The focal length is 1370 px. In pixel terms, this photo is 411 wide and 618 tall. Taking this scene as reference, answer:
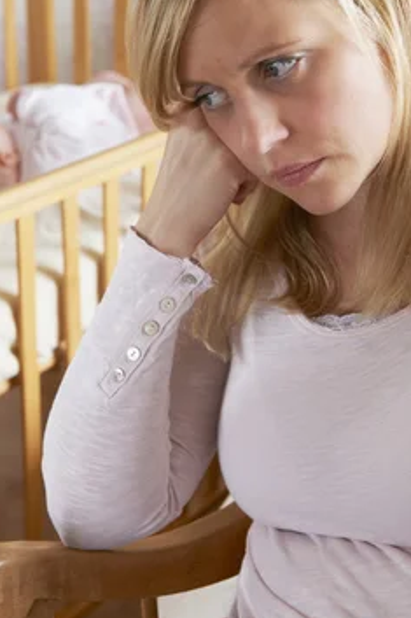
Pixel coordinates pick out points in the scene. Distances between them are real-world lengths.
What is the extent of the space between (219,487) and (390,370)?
1.19 metres

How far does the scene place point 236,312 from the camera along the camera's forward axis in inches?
43.7

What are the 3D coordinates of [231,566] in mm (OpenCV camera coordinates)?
(24, 230, 1234)

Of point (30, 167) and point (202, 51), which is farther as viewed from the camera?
point (30, 167)

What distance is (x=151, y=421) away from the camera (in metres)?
1.10

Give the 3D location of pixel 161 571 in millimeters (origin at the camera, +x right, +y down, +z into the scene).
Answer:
(-37, 223, 1171)

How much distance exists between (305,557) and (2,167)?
130 centimetres

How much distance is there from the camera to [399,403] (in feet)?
3.22

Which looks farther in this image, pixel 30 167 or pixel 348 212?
pixel 30 167

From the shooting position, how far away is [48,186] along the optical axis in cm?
162

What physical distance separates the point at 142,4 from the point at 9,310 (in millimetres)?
918

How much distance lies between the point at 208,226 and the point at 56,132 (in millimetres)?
1201

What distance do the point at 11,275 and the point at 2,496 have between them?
56 cm

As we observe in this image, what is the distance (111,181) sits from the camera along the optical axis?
1.78m

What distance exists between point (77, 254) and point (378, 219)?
0.80 meters

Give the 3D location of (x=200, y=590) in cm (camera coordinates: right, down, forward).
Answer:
(-1, 30, 145)

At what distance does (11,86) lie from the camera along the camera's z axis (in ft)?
9.40

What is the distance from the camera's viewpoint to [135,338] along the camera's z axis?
1.06 metres

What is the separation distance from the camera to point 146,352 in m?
1.06

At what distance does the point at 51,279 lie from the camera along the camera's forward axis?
1.91 meters

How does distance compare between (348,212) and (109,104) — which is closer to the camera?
(348,212)
